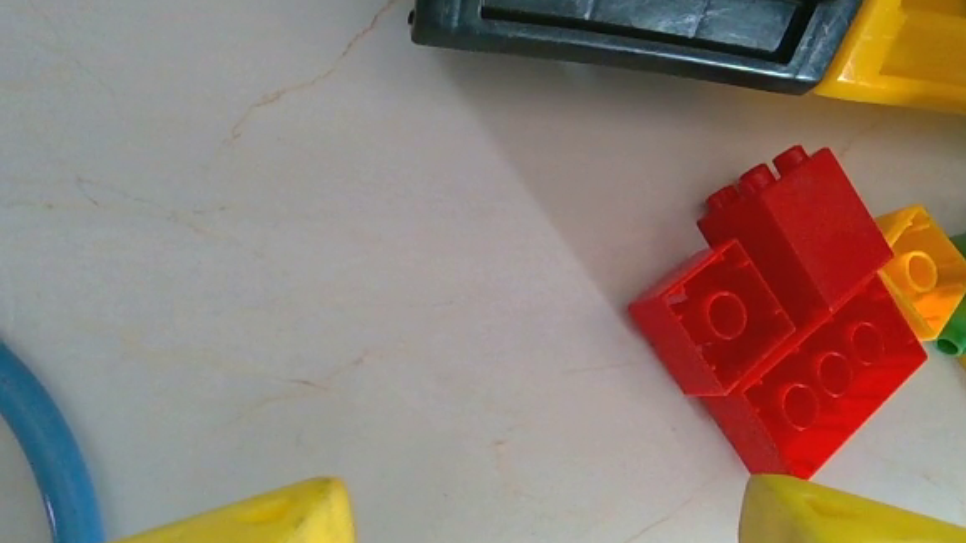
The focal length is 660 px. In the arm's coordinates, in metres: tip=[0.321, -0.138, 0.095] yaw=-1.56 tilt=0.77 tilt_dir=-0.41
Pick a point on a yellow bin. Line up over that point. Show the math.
Yellow bin: at (960, 29)
Going straight down, the gripper lands at: (432, 476)
Error right in the image: about 0.147 m
Error up in the image: about 0.126 m
Image right, in the arm's axes = (cos(yaw), sin(yaw)) = (cos(-1.56), sin(-1.56)) = (0.011, -1.000)
Image up, in the arm's axes = (-sin(yaw), cos(yaw)) = (1.000, 0.011)
Move = error right * image right + error up * image up = 0.147 * (0.011, -1.000) + 0.126 * (1.000, 0.011) = (0.128, -0.146) m
Goal = tip + move = (0.321, -0.138) + (0.128, -0.146) = (0.449, -0.284) m
Length of the move = sqrt(0.128^2 + (-0.146)^2) = 0.194 m
Lined up before moving (within 0.02 m)? 0.194 >= 0.02, so no
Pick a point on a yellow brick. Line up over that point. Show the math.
Yellow brick: at (926, 276)
Going straight down, the gripper lands at: (432, 476)
Error right in the image: about 0.153 m
Error up in the image: about 0.056 m
Image right, in the arm's axes = (cos(yaw), sin(yaw)) = (cos(-1.56), sin(-1.56)) = (0.011, -1.000)
Image up, in the arm's axes = (-sin(yaw), cos(yaw)) = (1.000, 0.011)
Move = error right * image right + error up * image up = 0.153 * (0.011, -1.000) + 0.056 * (1.000, 0.011) = (0.058, -0.152) m
Goal = tip + move = (0.321, -0.138) + (0.058, -0.152) = (0.379, -0.290) m
Length of the move = sqrt(0.058^2 + (-0.152)^2) = 0.163 m
Lined up before moving (within 0.02 m)? 0.163 >= 0.02, so no
